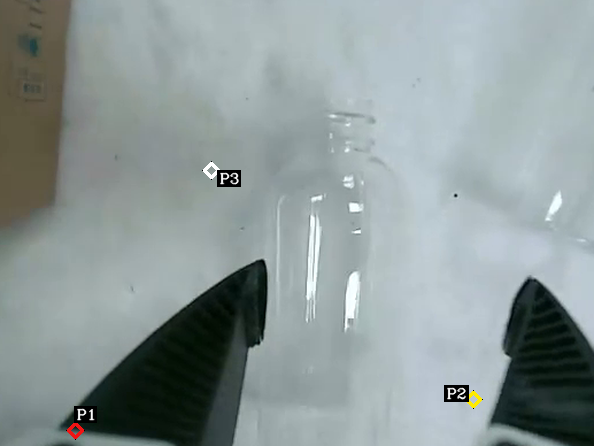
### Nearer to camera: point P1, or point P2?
point P1

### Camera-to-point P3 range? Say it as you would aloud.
seventeen centimetres

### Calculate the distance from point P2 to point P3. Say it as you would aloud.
twelve centimetres

